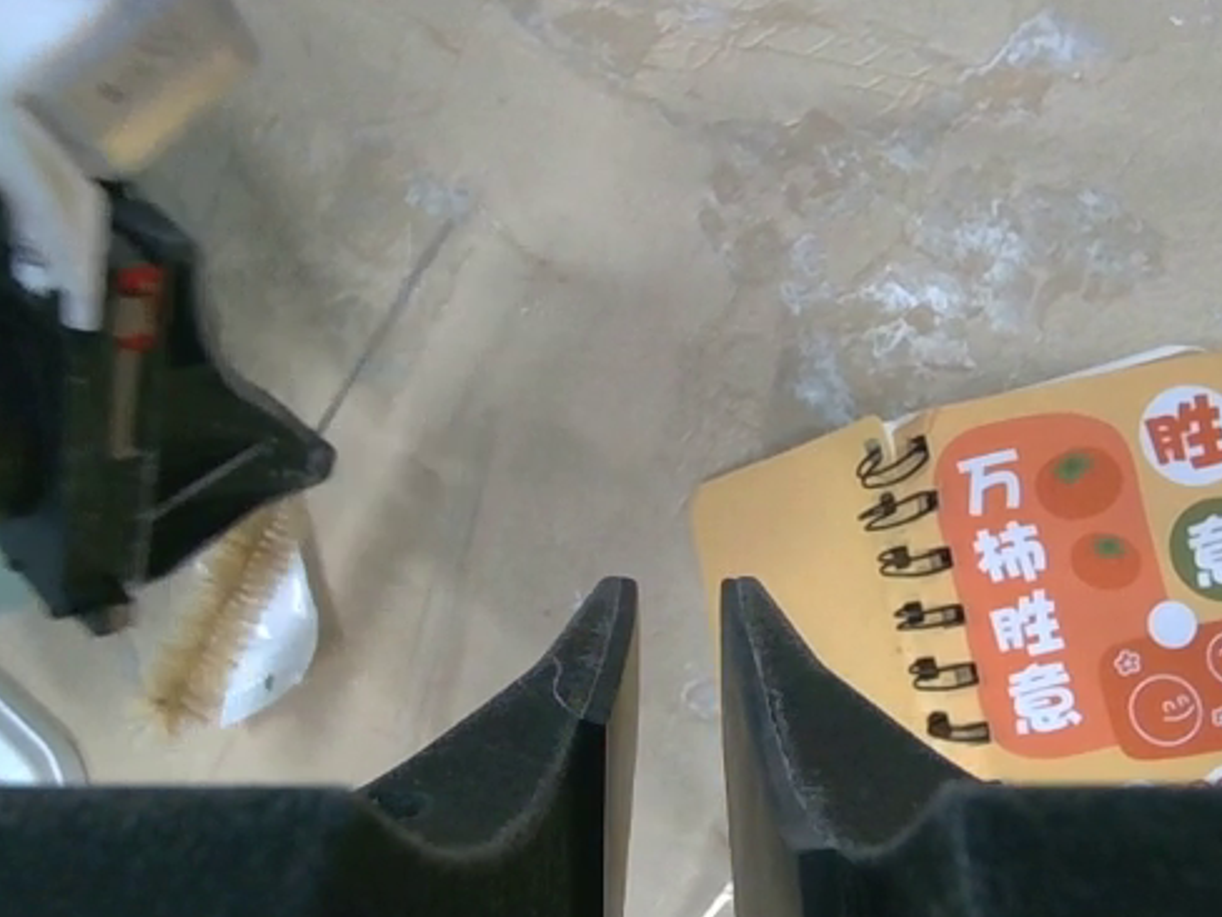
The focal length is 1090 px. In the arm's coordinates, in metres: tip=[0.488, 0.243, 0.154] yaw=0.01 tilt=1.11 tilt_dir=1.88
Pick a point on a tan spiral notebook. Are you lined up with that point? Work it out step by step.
Tan spiral notebook: pixel (1025, 557)
Spot straight below the gripper: (927, 607)
Error right in the image ≈ 0.021 m
Error up in the image ≈ 0.011 m
Image right, in the arm's axes = (cos(yaw), sin(yaw)) = (cos(0.01), sin(0.01)) = (1.000, 0.010)
Image up, in the arm's axes = (-sin(yaw), cos(yaw)) = (-0.010, 1.000)
Move = error right · image right + error up · image up = 0.021 · (1.000, 0.010) + 0.011 · (-0.010, 1.000) = (0.021, 0.011) m
New position = tip + move = (0.488, 0.243) + (0.021, 0.011) = (0.509, 0.254) m
Length of the move = √(0.021² + 0.011²) = 0.024 m
Lined up (within 0.02 m)? 0.024 ≥ 0.02, so no
